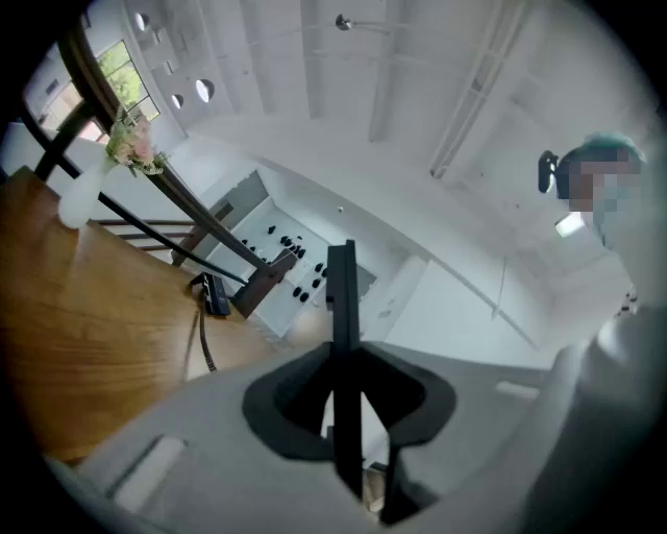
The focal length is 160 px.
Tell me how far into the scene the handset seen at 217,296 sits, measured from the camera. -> ~0.65 m
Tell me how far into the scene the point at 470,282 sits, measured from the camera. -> ~1.67 m
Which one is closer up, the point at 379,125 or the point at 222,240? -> The point at 222,240
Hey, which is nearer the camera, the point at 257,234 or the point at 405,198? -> The point at 405,198
